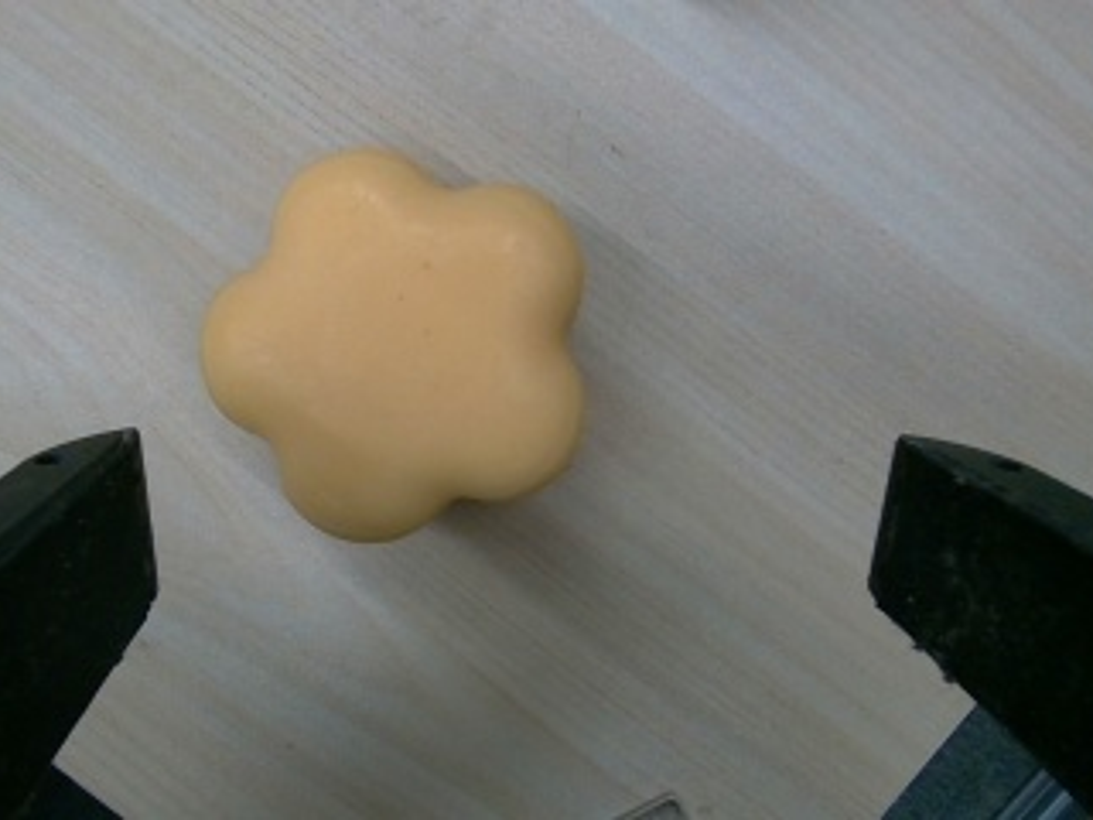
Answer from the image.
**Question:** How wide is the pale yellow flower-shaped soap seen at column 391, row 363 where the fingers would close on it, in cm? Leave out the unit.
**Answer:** 5.8

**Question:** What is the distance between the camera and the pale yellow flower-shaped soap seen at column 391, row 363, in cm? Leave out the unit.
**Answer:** 11.5

